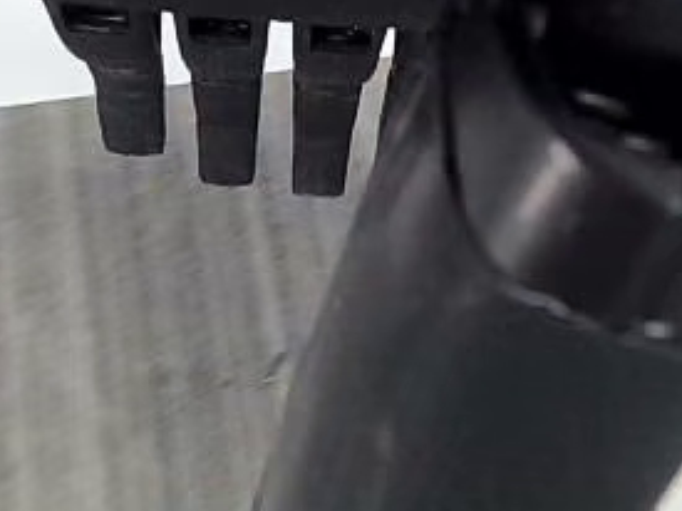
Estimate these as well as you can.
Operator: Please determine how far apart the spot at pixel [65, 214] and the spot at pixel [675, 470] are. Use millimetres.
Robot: Close to 610 millimetres.
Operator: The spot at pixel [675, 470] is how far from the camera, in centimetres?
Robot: Maybe 7.2 centimetres.
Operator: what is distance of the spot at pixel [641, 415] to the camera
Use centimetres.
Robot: About 6.4 centimetres from the camera.
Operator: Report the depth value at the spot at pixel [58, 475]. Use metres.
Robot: The camera is 0.575 metres from the spot at pixel [58, 475].
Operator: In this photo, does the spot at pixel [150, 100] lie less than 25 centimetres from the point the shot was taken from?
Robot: Yep.
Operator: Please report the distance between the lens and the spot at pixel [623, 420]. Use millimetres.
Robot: That's 64 millimetres.
